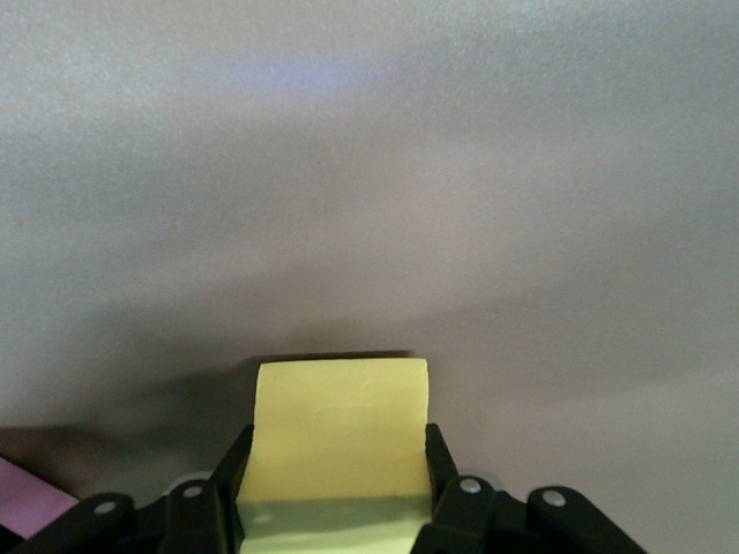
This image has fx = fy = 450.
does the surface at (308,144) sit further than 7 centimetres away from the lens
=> Yes
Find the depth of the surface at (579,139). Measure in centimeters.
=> About 15.0 centimetres
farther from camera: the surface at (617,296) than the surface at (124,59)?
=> Yes
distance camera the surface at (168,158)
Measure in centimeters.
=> About 14.6 centimetres
